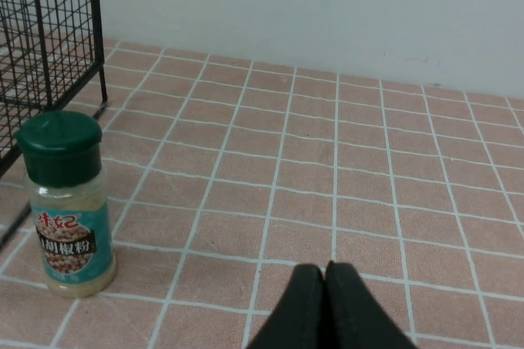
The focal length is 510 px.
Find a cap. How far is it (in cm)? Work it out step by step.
Pixel: (59, 136)
Edge pixels: (59, 111), (59, 187)
Apparent size = 187 - 111 = 76 px
True size ≈ 3.8 cm
Distance = focal length × true size / apparent size = 510 × 3.8 / 76 = 25.5 cm
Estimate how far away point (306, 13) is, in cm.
55.8
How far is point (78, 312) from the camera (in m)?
0.287
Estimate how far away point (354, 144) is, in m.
0.471
